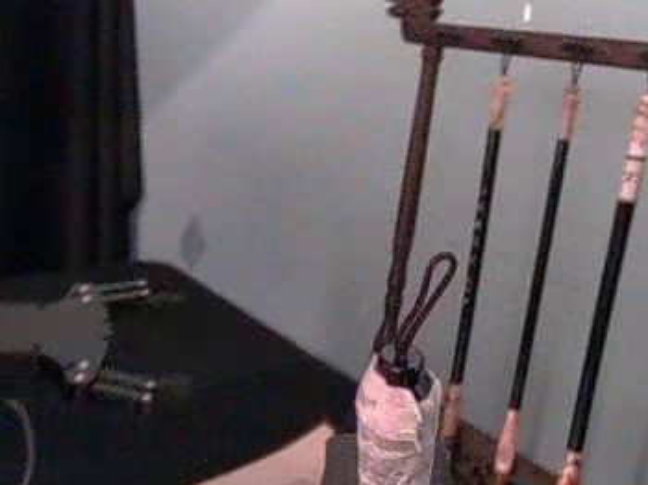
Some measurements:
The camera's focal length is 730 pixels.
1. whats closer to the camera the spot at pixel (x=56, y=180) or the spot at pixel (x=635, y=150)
the spot at pixel (x=635, y=150)
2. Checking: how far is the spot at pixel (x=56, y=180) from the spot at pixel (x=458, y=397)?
about 78.3 cm
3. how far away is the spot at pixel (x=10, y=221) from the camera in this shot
about 102.0 cm
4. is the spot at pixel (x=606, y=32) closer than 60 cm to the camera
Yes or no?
yes
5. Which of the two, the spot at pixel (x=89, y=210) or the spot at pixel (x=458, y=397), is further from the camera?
the spot at pixel (x=89, y=210)
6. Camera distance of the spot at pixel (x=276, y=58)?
about 77.5 cm
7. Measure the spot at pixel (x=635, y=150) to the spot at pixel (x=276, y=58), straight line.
about 50.7 cm
